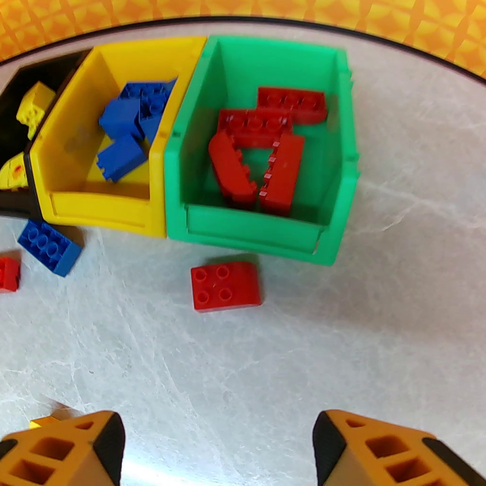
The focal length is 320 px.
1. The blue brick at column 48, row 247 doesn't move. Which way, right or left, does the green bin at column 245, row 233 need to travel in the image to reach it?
Left.
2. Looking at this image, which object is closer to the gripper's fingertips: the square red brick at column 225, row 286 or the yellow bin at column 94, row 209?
The square red brick.
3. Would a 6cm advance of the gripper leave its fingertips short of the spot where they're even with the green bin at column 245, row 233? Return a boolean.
True
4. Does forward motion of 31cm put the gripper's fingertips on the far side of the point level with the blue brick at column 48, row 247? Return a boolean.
True
